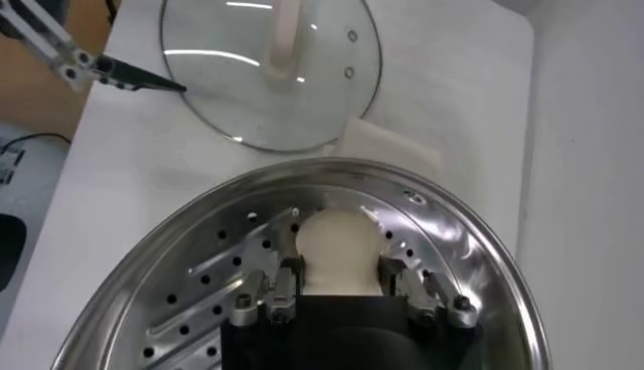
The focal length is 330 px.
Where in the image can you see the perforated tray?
(202,276)

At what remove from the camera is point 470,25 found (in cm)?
51.4

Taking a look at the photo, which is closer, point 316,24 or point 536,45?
point 316,24

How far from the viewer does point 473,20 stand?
0.52 m

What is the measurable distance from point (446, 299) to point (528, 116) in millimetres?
488

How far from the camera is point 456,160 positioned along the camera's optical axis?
1.565 ft

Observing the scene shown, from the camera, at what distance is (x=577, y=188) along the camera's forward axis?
1.443 ft

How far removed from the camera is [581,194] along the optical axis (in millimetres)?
434

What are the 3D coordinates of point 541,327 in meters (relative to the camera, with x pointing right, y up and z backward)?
(0.147, -0.096, -0.222)

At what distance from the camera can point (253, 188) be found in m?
0.22

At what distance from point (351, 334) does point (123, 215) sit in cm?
31.3

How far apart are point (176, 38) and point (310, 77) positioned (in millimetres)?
163

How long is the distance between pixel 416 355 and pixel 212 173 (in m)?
0.31

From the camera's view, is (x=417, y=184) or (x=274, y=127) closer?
(x=417, y=184)

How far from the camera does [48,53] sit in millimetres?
204

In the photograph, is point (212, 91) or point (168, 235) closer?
point (168, 235)

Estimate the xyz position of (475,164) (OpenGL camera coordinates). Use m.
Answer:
(0.222, 0.033, -0.486)

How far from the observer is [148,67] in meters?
0.38
